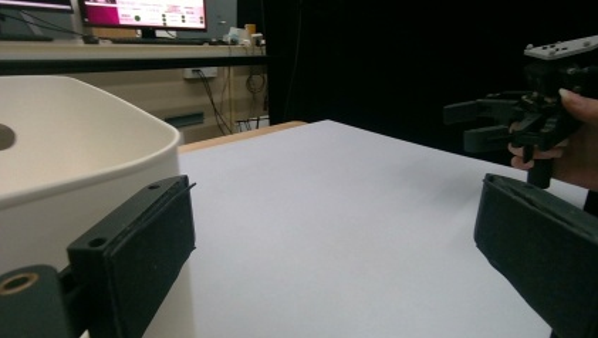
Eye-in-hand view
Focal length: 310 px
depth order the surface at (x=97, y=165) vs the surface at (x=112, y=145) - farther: The surface at (x=97, y=165)
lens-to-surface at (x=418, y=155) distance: 21.9 in
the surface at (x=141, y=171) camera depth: 4.1 in
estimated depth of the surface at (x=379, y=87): 55.2 in
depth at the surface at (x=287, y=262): 11.2 in
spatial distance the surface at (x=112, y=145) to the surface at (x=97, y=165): 2.1 in
